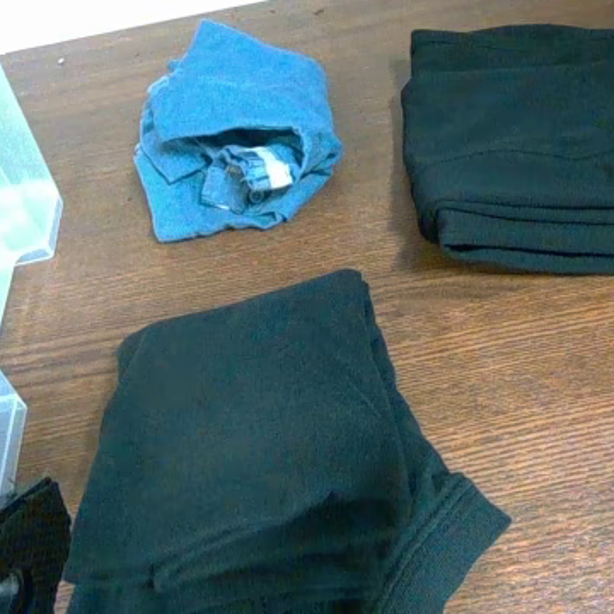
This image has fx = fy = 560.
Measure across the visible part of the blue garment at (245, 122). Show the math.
Physical size ≈ 12.0 cm
Edges: (137, 149), (326, 102)
Size in pixels = √((326 - 137)² + (149 - 102)²) = 195 px
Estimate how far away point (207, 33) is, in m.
0.369
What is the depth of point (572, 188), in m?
0.275
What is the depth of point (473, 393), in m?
0.241
